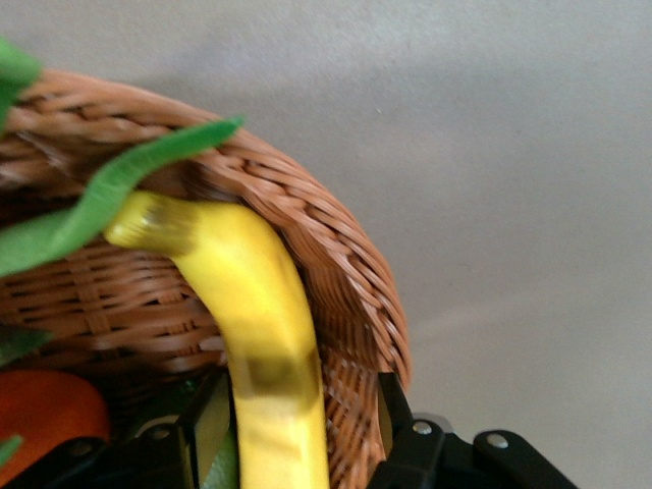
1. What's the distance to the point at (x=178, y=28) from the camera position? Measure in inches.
6.2 in.
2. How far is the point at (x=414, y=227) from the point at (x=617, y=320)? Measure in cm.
20.8 cm.
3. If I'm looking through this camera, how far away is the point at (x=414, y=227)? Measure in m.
0.223 m.
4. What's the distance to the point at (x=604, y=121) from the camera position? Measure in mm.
235 mm.
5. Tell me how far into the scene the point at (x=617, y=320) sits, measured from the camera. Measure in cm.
30.6 cm.
